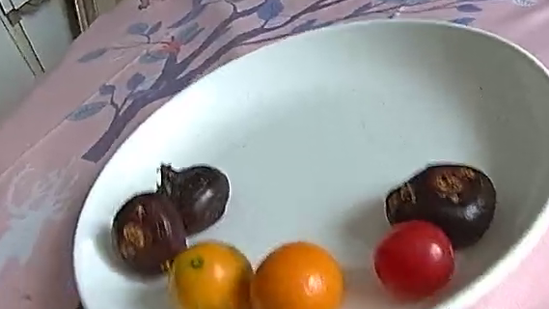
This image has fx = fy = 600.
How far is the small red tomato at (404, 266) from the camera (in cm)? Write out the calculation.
Actual span ≈ 3.2 cm
Edge pixels: (378, 279), (451, 243)
Span in pixels = √((451 - 378)² + (279 - 243)²) = 81 px
Depth = focal length · actual span / span in pixels = 600 · 3.2 / 81 = 23.7 cm
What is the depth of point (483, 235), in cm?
24.7
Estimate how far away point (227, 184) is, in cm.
31.1
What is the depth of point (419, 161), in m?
0.307
